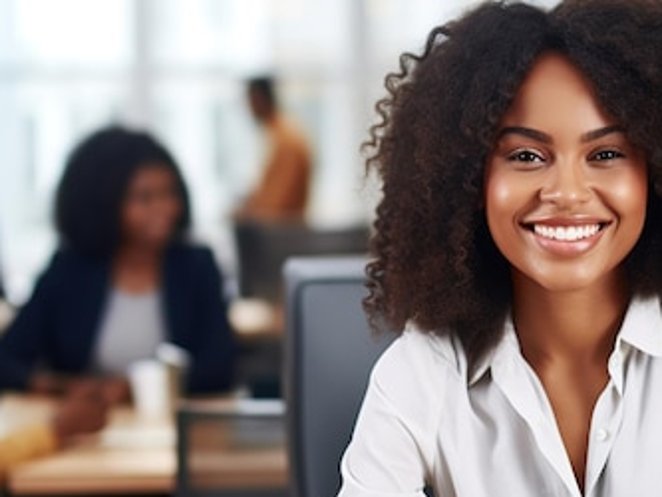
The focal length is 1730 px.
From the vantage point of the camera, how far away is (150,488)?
9.49 feet

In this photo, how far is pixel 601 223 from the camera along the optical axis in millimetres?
1610

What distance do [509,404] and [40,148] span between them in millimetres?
5707

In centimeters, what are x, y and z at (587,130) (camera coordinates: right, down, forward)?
(24, -11, 159)

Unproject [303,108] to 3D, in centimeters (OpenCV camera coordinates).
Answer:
(-12, -62, 762)

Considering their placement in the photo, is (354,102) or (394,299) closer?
(394,299)

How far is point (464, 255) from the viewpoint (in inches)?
65.9

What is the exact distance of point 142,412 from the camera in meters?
3.35

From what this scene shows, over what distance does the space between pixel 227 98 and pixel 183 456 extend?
16.3ft

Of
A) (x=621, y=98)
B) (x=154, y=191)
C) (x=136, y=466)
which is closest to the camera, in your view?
(x=621, y=98)

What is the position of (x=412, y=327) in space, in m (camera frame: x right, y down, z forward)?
(0.08, 0.08, 1.73)

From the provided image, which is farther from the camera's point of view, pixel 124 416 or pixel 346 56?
pixel 346 56

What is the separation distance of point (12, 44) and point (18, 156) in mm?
475

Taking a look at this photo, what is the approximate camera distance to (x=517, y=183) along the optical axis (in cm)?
161

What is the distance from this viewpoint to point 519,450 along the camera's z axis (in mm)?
1692

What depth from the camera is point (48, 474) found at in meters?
2.91

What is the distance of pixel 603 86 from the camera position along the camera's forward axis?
1.58 meters

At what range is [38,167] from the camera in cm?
719

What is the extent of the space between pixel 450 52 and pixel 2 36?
5.80 m

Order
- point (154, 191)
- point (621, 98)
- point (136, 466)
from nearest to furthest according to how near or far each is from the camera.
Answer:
point (621, 98)
point (136, 466)
point (154, 191)

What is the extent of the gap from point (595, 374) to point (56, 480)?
1418 mm

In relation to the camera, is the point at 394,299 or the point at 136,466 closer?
the point at 394,299

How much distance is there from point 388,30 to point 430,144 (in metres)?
5.98
